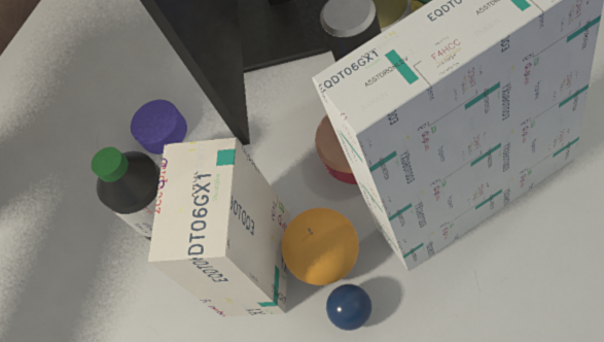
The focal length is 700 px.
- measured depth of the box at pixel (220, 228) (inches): 21.8
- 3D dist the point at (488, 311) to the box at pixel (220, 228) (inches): 10.2
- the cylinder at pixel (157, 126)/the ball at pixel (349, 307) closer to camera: ball
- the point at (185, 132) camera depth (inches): 31.8
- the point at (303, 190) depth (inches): 29.1
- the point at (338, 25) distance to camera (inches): 25.7
